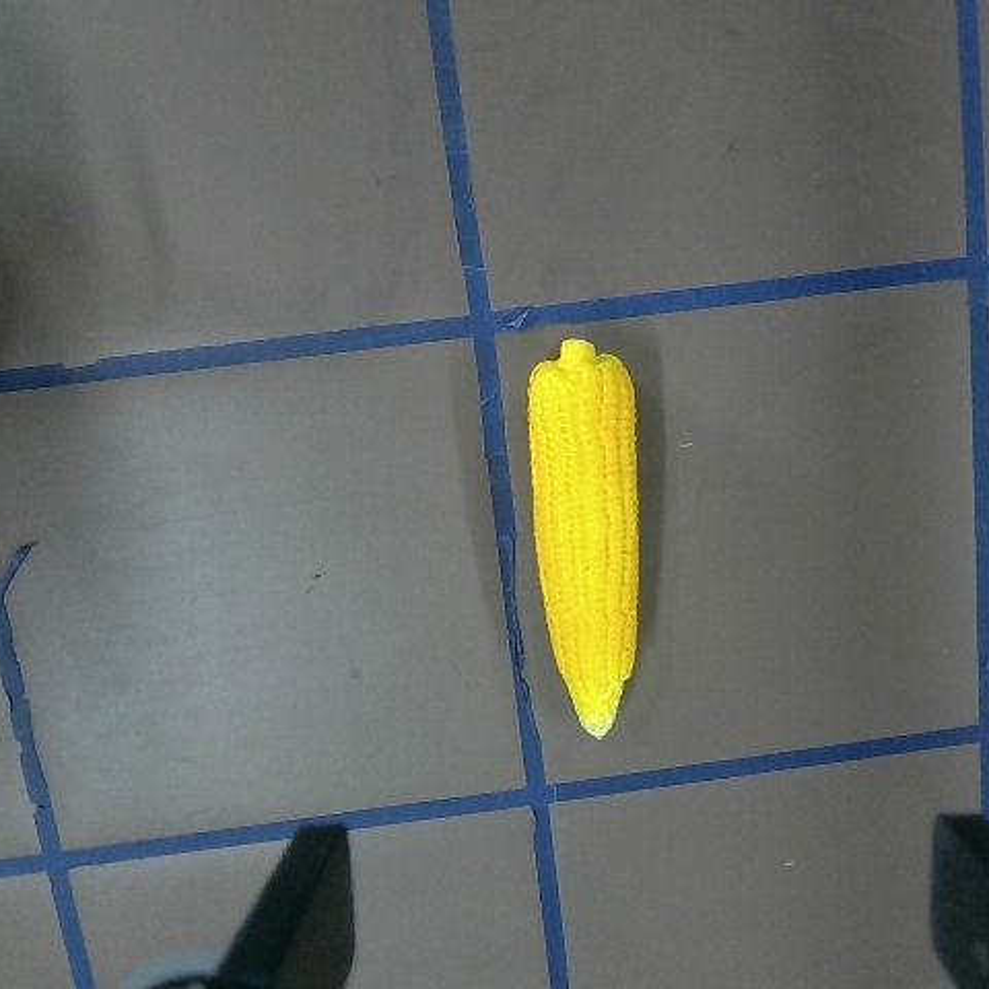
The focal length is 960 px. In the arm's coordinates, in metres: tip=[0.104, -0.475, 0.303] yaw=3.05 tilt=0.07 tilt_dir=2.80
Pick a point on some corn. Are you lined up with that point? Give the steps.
Corn: pixel (582, 392)
Where the gripper would land: (553, 554)
Gap right in the picture ~ 0.015 m
Gap up in the picture ~ 0.072 m
Picture right, in the arm's axes = (cos(yaw), sin(yaw)) = (cos(3.05), sin(3.05)) = (-0.996, 0.091)
Picture up, in the arm's axes = (-sin(yaw), cos(yaw)) = (-0.091, -0.996)
Move = gap right * picture right + gap up * picture up = 0.015 * (-0.996, 0.091) + 0.072 * (-0.091, -0.996) = (-0.021, -0.070) m
Goal = tip + move = (0.104, -0.475) + (-0.021, -0.070) = (0.083, -0.545) m
Distance to move = sqrt((-0.021)**2 + (-0.070)**2) = 0.073 m
Lined up (within 0.02 m)? 0.073 >= 0.02, so no
